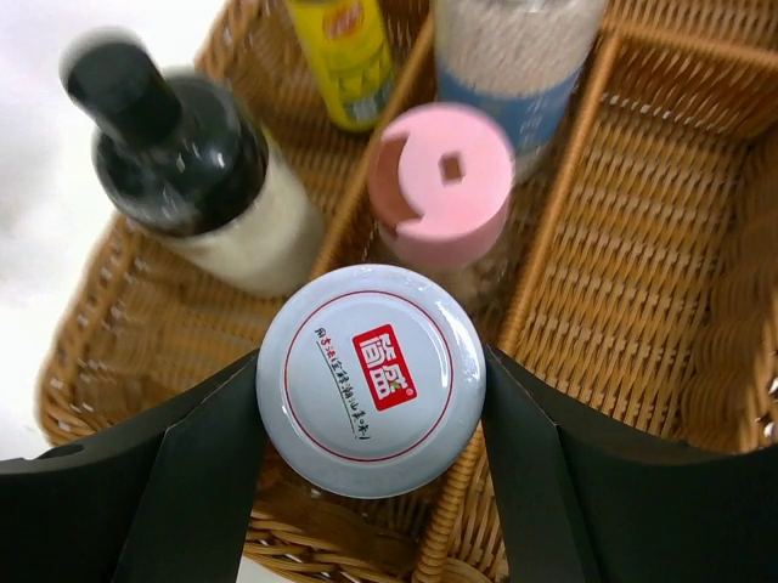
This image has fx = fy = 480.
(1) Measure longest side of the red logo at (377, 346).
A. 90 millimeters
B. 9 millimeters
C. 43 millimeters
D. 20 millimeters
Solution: D.
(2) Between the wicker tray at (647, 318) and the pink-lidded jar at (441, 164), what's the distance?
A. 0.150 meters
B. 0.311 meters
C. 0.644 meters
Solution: A.
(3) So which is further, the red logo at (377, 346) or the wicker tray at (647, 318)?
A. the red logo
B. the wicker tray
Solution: B.
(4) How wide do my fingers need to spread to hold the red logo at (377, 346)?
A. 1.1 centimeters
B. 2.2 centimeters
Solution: A.
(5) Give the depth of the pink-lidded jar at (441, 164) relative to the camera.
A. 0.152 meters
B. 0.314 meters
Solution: A.
